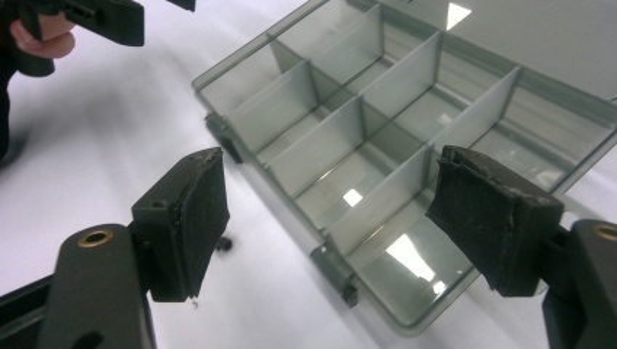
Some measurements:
Q1. depth of the surface at <76, 131>
Measure in cm. Round it.
A1. 29cm

Q2. What's the range from the camera to the surface at <157, 105> in cm? Round it.
A2. 28cm

Q3. Say the depth of the surface at <233, 249>. Measure in cm. Round it.
A3. 19cm

Q4. The surface at <76, 131> to the surface at <157, 105>, how far in cm? Round it.
A4. 9cm

Q5. I want the one farther from the camera, the surface at <553, 298> or the surface at <495, 112>.
A5. the surface at <495, 112>

